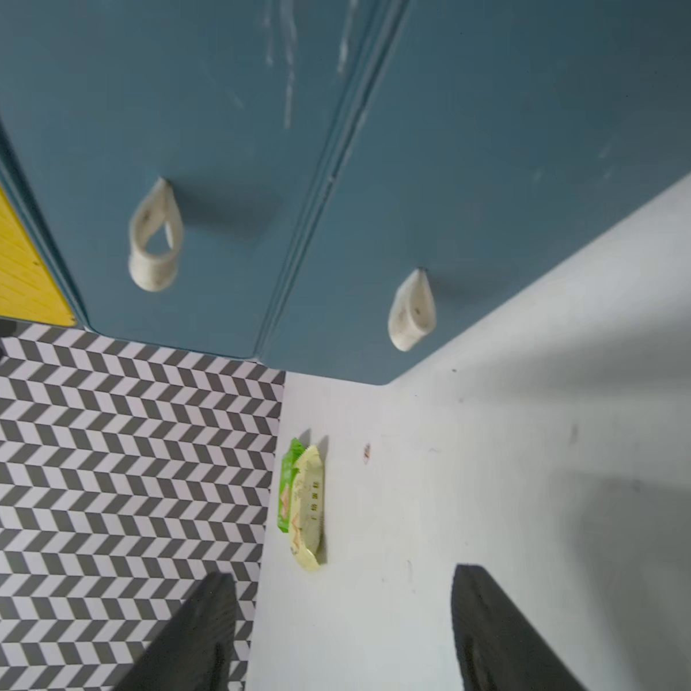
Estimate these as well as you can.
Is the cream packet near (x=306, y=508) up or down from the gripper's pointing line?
down
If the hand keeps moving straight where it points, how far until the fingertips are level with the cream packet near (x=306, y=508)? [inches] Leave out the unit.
5.2
